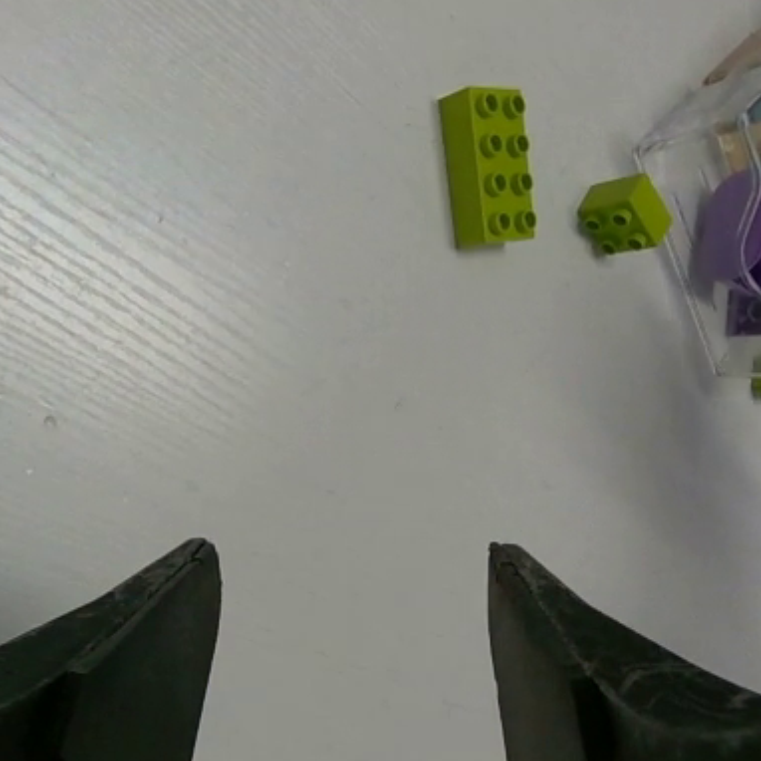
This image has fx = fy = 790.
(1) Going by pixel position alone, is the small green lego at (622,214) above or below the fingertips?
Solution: above
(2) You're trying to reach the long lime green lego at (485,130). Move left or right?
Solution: right
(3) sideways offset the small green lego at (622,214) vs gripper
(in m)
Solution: 0.120 metres right
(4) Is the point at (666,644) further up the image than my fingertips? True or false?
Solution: false
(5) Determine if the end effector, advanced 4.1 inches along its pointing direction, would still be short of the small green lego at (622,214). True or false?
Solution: true
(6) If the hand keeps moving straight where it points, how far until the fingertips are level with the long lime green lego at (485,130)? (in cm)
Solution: around 23.6 centimetres
